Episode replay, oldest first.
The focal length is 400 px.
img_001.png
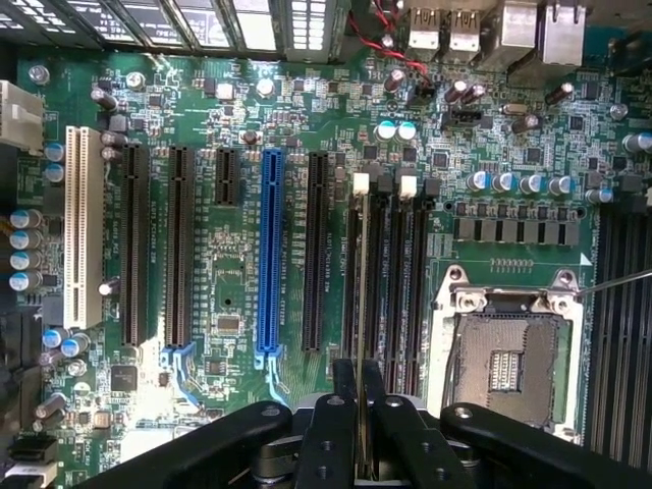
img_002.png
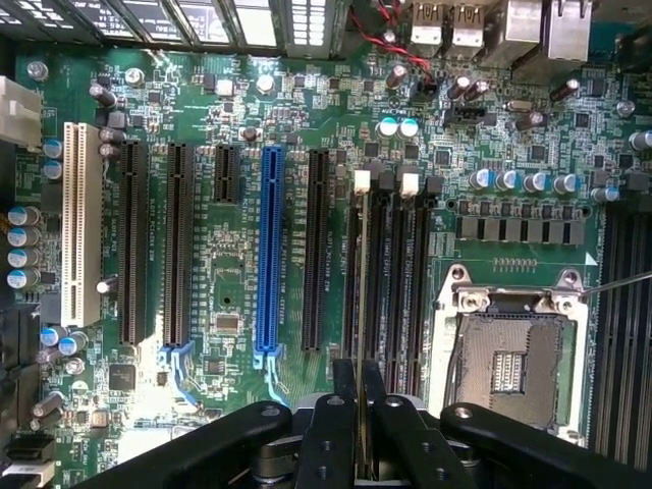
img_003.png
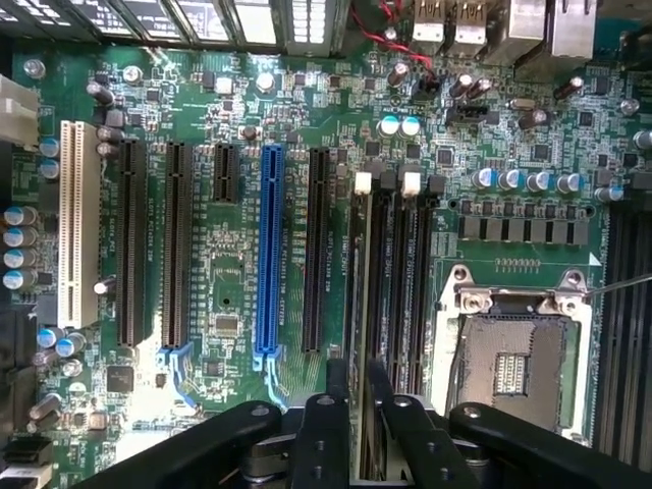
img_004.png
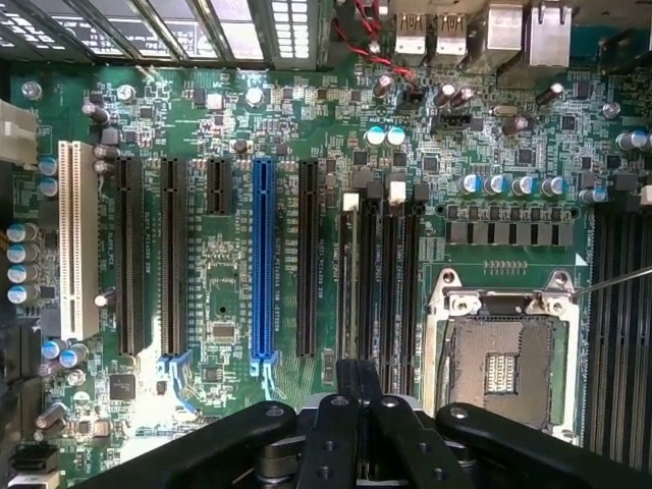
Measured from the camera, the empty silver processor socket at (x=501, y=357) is 19 centimeters away.
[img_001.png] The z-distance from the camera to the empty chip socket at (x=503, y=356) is 19 centimeters.
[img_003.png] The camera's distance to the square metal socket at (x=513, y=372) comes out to 19 centimeters.
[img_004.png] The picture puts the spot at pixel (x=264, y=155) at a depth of 19 centimeters.
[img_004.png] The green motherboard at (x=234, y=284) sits 19 centimeters from the camera.
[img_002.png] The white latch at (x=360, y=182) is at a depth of 17 centimeters.
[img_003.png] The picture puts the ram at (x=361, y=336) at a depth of 19 centimeters.
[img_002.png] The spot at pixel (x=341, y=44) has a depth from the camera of 18 centimeters.
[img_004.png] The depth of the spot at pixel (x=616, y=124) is 19 centimeters.
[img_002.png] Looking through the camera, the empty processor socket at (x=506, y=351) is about 19 centimeters away.
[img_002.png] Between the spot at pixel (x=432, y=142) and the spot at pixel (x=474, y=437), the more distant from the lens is the spot at pixel (x=432, y=142).
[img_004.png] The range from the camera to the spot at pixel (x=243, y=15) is 14 centimeters.
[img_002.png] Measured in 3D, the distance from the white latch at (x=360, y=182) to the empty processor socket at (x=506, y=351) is 11 centimeters.
